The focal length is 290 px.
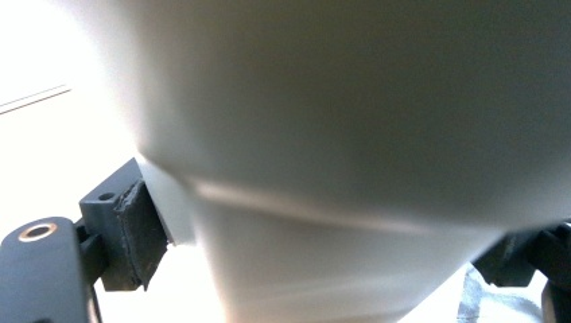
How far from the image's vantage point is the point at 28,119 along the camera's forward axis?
20.7 cm

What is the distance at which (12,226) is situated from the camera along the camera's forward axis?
0.141 metres

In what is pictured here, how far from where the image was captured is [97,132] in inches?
7.97

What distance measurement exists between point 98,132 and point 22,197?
6.2cm

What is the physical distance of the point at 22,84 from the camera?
0.211 meters

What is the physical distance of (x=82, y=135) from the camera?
20.0cm

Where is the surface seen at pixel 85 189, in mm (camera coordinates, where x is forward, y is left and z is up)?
(165, 114, -16)

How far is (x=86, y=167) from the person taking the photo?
177 mm

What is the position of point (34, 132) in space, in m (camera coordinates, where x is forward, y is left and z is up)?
(0.196, 0.170, 0.020)

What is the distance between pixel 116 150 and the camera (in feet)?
0.626

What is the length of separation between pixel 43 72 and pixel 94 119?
2.59 inches

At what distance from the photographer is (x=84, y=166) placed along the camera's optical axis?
0.583ft

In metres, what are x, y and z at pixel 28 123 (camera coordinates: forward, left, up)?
(0.204, 0.180, 0.027)

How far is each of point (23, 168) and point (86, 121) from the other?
5.2cm

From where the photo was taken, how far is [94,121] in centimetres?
21.1
